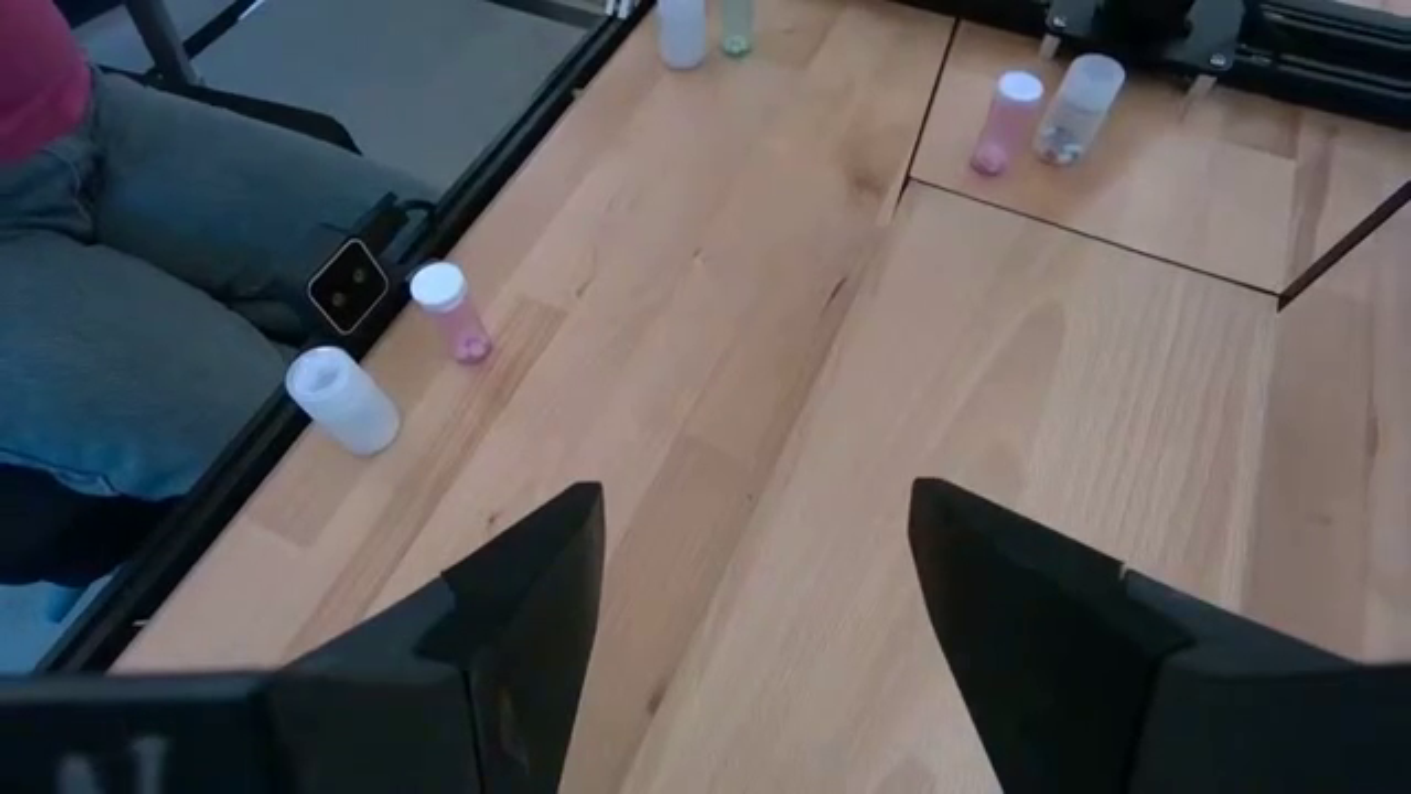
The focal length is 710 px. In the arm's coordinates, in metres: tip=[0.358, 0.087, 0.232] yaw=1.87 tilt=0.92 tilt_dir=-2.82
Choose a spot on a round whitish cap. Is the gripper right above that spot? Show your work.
Round whitish cap: pixel (437, 283)
Spot straight below the gripper: (748, 709)
Error right in the picture ≈ -0.152 m
Error up in the picture ≈ 0.195 m
Picture right, in the arm's axes = (cos(yaw), sin(yaw)) = (cos(1.87), sin(1.87)) = (-0.295, 0.956)
Picture up, in the arm's axes = (-sin(yaw), cos(yaw)) = (-0.956, -0.295)
Move = error right × picture right + error up × picture up = -0.152 × (-0.295, 0.956) + 0.195 × (-0.956, -0.295) = (-0.142, -0.203) m
Target = tip + move = (0.358, 0.087) + (-0.142, -0.203) = (0.216, -0.116) m
Distance to move = √((-0.142)² + (-0.203)²) = 0.248 m
Lined up (within 0.02 m)? 0.248 ≥ 0.02, so no
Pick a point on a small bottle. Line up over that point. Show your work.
Small bottle: pixel (1090, 87)
Spot straight below the gripper: (748, 709)
Error right in the picture ≈ 0.217 m
Error up in the picture ≈ 0.342 m
Picture right, in the arm's axes = (cos(yaw), sin(yaw)) = (cos(1.87), sin(1.87)) = (-0.295, 0.956)
Picture up, in the arm's axes = (-sin(yaw), cos(yaw)) = (-0.956, -0.295)
Move = error right × picture right + error up × picture up = 0.217 × (-0.295, 0.956) + 0.342 × (-0.956, -0.295) = (-0.391, 0.107) m
Target = tip + move = (0.358, 0.087) + (-0.391, 0.107) = (-0.033, 0.194) m
Distance to move = √((-0.391)² + 0.107²) = 0.405 m
Already lined up (within 0.02 m)? 0.405 ≥ 0.02, so no
